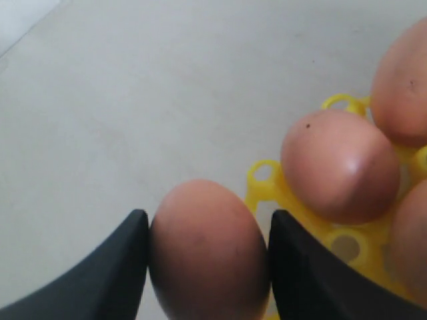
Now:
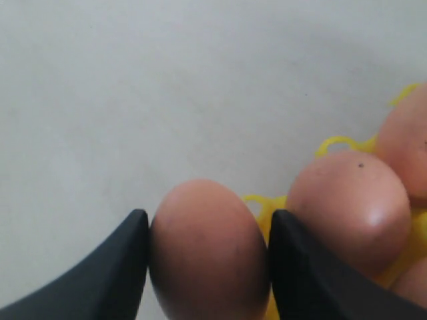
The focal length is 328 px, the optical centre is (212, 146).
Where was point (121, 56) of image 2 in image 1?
[137, 61]
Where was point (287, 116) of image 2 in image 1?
[297, 85]
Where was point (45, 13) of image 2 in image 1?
[64, 38]
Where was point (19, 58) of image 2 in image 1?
[48, 82]
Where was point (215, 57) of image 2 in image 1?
[222, 44]
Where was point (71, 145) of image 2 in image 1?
[105, 148]
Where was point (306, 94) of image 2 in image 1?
[313, 61]
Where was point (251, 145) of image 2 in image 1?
[266, 118]
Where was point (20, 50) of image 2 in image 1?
[48, 74]
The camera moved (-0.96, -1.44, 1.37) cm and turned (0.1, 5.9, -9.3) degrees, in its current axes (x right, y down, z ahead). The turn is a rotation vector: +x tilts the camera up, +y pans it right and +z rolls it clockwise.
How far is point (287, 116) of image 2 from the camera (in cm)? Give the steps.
Same point in image 1: (297, 85)
Lens distortion: small
With the camera's turn undone = (297, 85) rotated by (-0.1, -5.9, 9.3) degrees = (270, 98)
Shift in y = 98 − 116 = -18 px
Pixels from centre = 98 − 146 = -48 px
Depth = (focal length × move down − pixels from centre × move ahead) / shift = (328 × (-1.44) − (-48) × 1.37) / (-18) = (-472.32 − (-65.76)) / (-18) = -406.56 / (-18) = 22.6 cm
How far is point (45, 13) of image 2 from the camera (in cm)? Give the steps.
Same point in image 1: (64, 38)
Lens distortion: small
With the camera's turn undone = (64, 38) rotated by (-0.1, -5.9, 9.3) degrees = (42, 7)
Shift in y = 7 − 13 = -6 px, too small to triangulate
Estimated depth ≈ 43.8 cm
